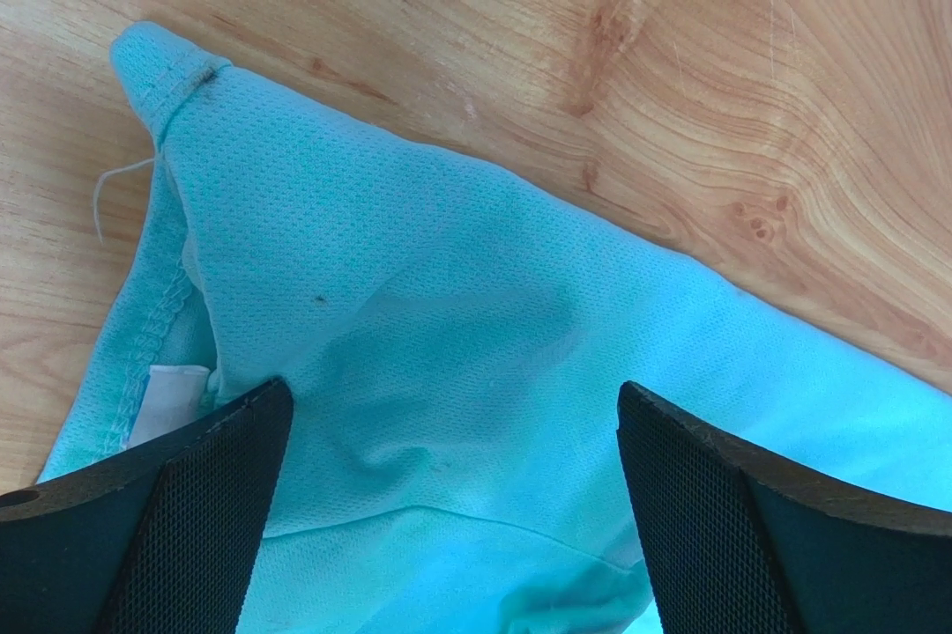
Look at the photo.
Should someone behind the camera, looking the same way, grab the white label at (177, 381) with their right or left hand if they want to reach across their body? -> right
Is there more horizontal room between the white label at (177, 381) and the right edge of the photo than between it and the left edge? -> yes
